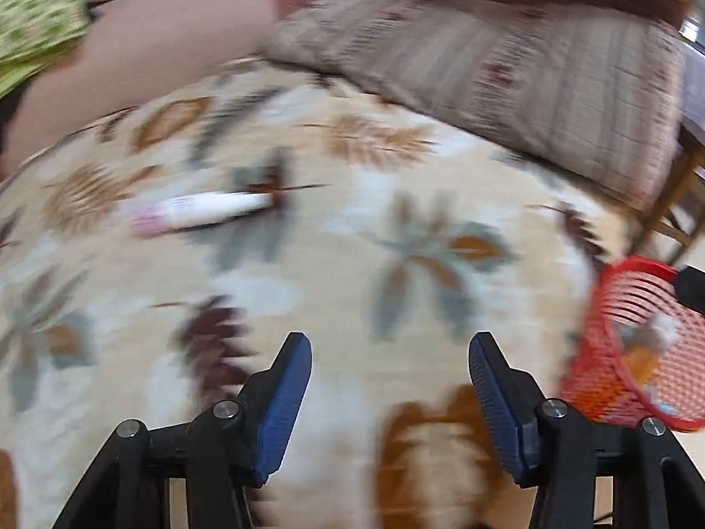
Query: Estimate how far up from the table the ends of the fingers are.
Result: approximately 4.0 in
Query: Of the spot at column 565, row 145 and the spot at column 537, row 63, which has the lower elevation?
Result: the spot at column 565, row 145
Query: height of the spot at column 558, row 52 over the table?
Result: approximately 5.5 in
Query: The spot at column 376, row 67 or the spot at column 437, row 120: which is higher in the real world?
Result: the spot at column 376, row 67
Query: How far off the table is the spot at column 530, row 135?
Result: approximately 1.3 in
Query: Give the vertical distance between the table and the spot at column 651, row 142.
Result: approximately 4.0 in
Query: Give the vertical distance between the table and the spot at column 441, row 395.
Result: approximately 0.0 in
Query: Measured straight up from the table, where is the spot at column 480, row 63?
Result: approximately 3.2 in
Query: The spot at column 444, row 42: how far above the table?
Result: approximately 3.5 in
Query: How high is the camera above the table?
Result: approximately 8.7 in
